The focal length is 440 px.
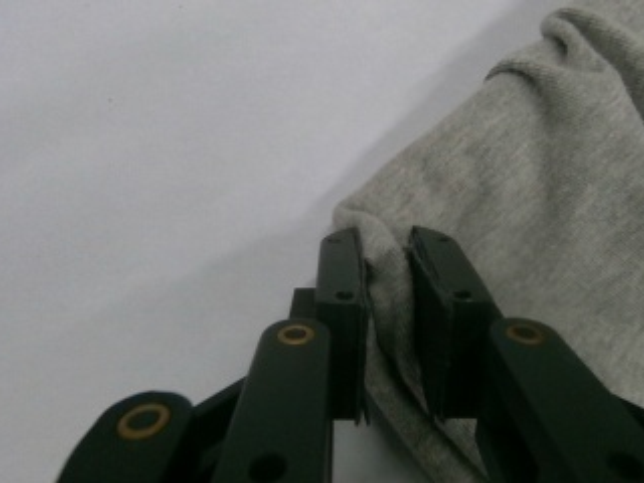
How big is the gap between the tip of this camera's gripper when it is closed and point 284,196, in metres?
0.033

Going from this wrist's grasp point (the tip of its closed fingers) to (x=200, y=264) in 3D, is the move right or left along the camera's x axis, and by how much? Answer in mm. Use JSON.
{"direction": "left", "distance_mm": 45}

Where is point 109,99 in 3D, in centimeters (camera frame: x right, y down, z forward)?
(-6.0, -4.0, 12.5)

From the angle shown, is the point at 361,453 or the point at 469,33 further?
the point at 469,33

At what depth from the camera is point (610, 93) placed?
0.322 feet

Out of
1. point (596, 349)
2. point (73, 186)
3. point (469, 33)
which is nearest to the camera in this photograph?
point (596, 349)

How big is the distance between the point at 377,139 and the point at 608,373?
8.4 centimetres

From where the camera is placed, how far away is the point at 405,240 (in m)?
0.097

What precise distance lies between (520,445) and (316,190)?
8.1 centimetres

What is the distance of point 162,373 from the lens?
0.103 meters

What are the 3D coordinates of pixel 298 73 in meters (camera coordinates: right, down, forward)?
(-0.007, -0.052, 0.135)

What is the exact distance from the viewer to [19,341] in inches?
4.03

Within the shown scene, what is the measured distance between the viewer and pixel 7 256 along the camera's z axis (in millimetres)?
108

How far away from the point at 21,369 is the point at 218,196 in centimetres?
6.0

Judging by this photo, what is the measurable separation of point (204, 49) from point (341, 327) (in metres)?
0.103

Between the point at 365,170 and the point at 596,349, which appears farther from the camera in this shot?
the point at 365,170

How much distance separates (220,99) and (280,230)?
44 mm

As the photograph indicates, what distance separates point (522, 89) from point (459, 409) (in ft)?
0.256

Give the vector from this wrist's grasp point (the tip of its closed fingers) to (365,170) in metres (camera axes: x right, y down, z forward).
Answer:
(-0.002, -0.028, 0.013)

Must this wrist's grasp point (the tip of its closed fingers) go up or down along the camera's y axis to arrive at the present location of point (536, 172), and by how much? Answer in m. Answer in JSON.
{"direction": "up", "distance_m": 0.024}

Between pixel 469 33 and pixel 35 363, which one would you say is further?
pixel 469 33

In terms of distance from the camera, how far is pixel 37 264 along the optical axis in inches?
4.26

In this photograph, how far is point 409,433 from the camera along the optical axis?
0.280 ft

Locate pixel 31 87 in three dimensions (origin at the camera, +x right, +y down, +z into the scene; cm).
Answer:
(-8.0, -4.3, 12.4)

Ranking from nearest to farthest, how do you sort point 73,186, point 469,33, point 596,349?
point 596,349 < point 73,186 < point 469,33

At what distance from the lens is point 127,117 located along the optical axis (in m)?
0.124

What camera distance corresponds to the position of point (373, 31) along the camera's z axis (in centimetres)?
14.4
